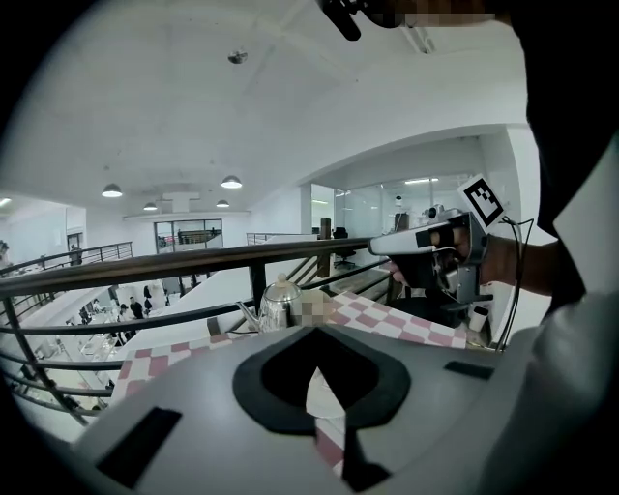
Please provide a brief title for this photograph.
Gripper View from an Indoor Balcony
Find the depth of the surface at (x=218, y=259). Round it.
Around 0.5 meters.
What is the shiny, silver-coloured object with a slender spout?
It is a metal kettle.
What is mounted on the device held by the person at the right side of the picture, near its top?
It is a square black-and-white fiducial marker.
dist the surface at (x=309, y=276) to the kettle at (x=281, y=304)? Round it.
My estimate is 2.3 meters.
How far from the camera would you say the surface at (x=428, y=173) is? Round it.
Roughly 2.4 meters from the viewpoint.
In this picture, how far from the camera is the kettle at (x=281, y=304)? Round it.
The camera is 0.3 meters from the kettle at (x=281, y=304).
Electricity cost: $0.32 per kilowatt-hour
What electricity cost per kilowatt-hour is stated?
The stated electricity cost is $0.32 per kilowatt-hour.
